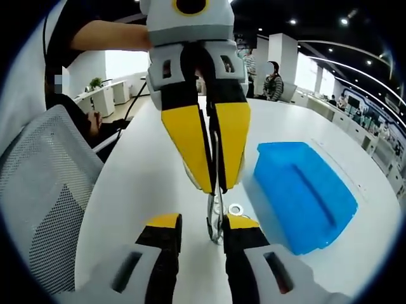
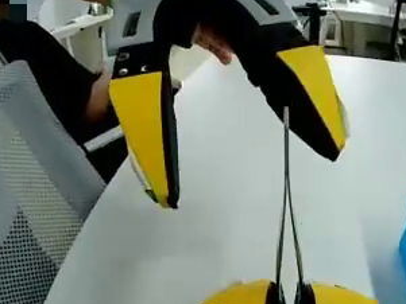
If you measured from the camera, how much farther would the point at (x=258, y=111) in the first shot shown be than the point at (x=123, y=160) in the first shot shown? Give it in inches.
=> My estimate is 11 inches.
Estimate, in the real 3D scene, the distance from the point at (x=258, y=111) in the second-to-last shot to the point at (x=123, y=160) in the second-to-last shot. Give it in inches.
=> About 19 inches apart.
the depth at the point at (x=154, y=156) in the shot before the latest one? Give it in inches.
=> 9 inches or so.
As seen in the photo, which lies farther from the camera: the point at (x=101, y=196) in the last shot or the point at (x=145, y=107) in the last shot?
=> The farther one is the point at (x=101, y=196) in the last shot.
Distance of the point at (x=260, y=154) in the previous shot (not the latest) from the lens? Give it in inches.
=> 7 inches.
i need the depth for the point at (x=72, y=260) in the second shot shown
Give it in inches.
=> Maybe 8 inches.
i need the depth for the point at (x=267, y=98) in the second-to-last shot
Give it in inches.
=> It's roughly 73 inches from the lens.
